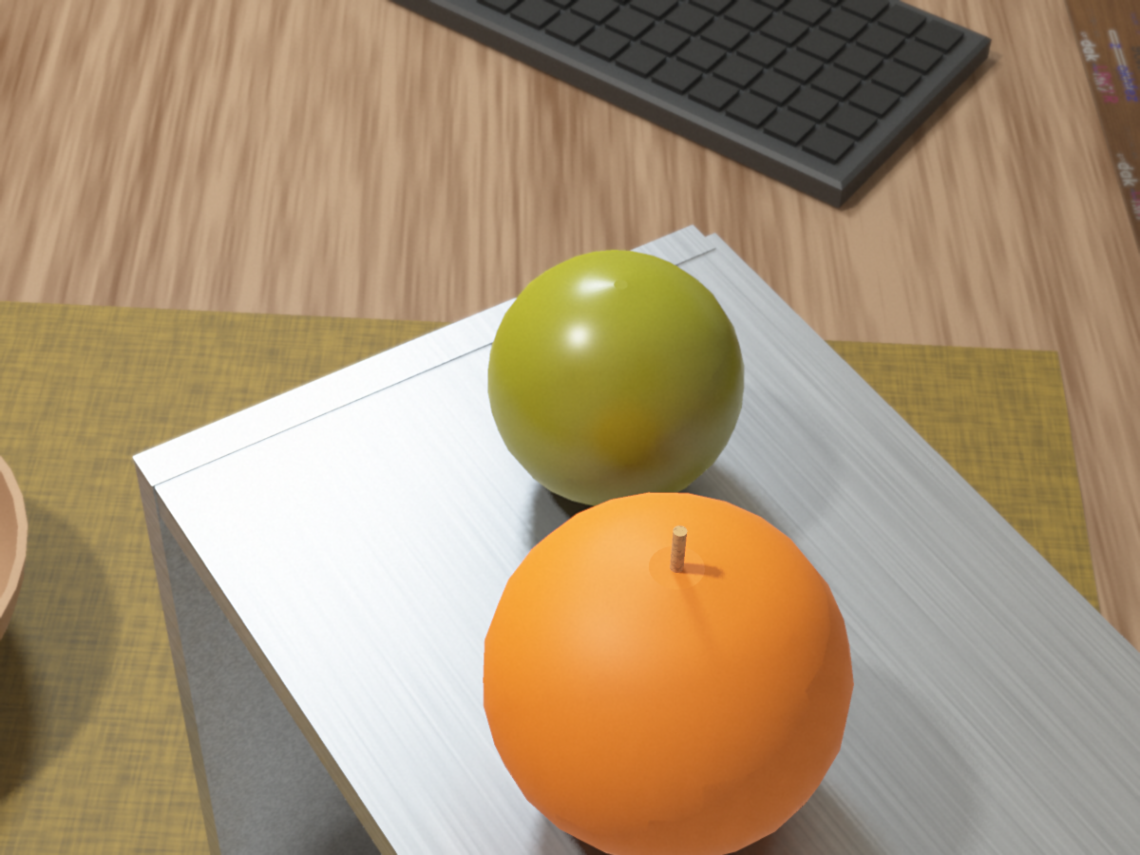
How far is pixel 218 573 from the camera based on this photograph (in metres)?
0.457

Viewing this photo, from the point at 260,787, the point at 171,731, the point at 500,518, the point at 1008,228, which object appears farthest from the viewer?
the point at 1008,228

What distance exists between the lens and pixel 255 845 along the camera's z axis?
594mm

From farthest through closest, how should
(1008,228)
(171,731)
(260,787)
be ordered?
(1008,228) > (171,731) > (260,787)

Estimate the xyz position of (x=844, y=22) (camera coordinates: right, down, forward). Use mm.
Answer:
(122, -180, 926)

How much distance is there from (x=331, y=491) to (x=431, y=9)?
0.510 meters

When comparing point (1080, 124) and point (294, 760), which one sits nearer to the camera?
point (294, 760)

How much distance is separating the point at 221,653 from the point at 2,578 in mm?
185

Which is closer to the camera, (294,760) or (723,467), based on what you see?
(723,467)

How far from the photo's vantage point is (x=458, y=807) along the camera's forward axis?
0.417 meters

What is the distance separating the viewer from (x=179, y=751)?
67.3 centimetres

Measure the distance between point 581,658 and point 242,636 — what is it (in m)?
0.112

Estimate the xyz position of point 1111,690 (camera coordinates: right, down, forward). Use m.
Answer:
(0.114, 0.055, 0.440)

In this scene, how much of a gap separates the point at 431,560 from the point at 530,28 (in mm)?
506

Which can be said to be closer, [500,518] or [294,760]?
[500,518]

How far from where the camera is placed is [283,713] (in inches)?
22.03

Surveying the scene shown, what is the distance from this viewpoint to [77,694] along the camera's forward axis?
0.688 metres

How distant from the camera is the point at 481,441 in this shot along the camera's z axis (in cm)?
48.5

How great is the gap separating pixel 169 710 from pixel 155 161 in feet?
0.931

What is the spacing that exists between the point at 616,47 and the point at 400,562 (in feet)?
1.622

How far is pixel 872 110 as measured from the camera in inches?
34.80

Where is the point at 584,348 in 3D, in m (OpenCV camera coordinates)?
(0.003, -0.016, 0.433)

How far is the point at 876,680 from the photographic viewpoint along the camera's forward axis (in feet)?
1.446
